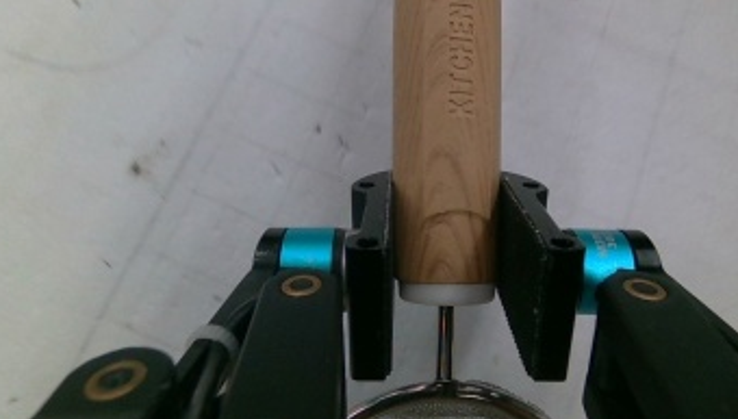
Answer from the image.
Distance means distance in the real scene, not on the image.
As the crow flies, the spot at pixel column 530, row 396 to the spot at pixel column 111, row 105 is 143 mm.
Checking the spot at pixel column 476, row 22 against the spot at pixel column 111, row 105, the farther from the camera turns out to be the spot at pixel column 111, row 105.
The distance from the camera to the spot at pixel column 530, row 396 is 123 mm.
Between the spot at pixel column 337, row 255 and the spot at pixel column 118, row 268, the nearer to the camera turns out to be the spot at pixel column 337, row 255.
